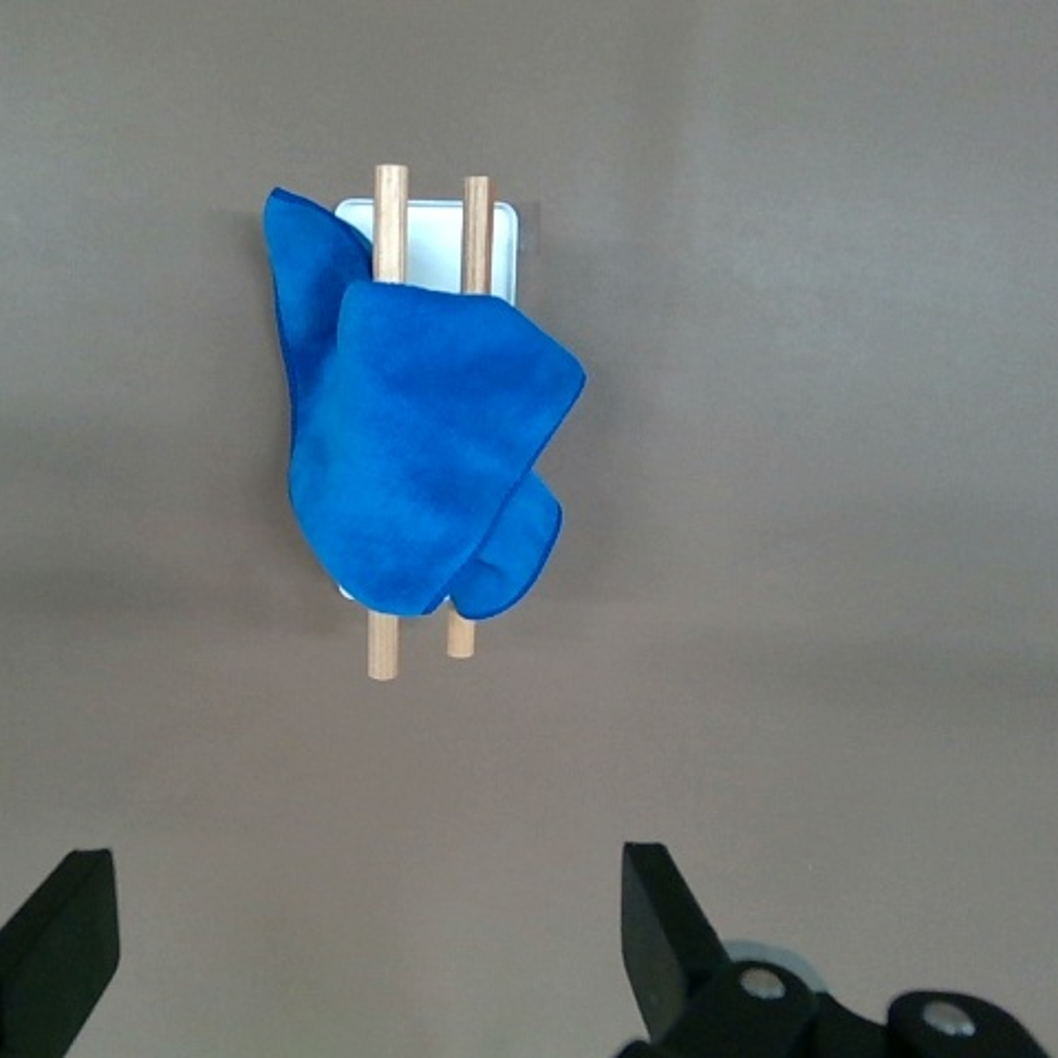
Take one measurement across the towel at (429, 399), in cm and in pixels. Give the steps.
Real span: about 16.1 cm
Opposite edges: (293, 412), (582, 385)
Apparent span = sqrt((582 - 293)^2 + (412 - 385)^2) = 290 px
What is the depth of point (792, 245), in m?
0.503
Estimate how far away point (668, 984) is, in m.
0.119
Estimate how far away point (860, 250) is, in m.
0.504
